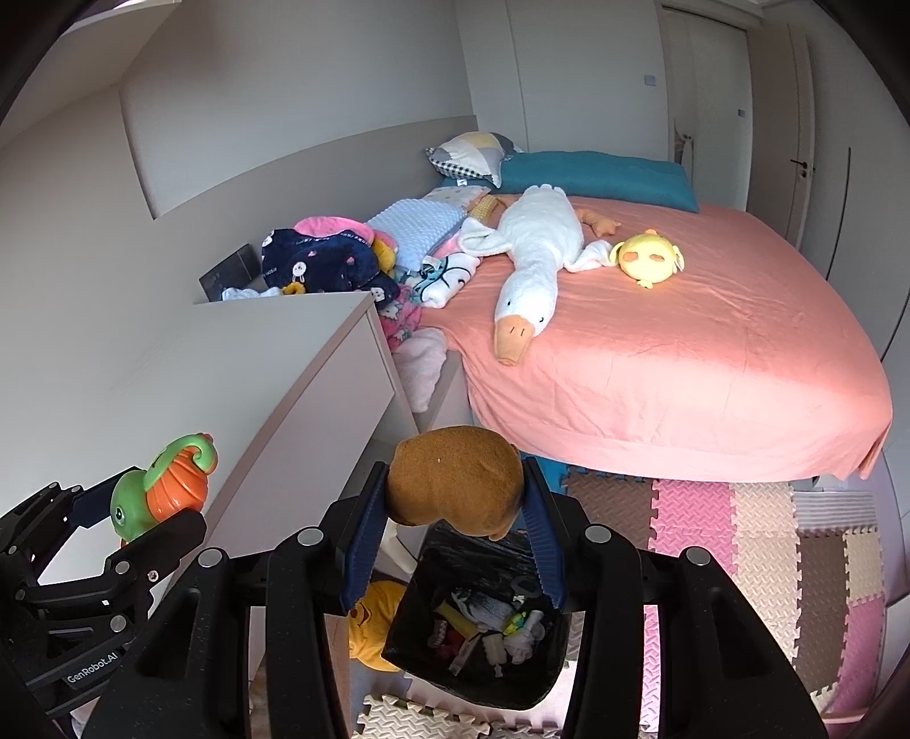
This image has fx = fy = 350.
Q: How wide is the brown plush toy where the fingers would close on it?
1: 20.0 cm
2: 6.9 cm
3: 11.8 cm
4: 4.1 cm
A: 4: 4.1 cm
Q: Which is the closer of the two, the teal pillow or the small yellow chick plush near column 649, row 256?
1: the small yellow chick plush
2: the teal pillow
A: 1: the small yellow chick plush
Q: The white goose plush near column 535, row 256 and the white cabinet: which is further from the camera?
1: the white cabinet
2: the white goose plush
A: 2: the white goose plush
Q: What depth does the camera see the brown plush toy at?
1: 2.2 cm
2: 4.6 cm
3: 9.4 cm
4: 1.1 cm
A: 3: 9.4 cm
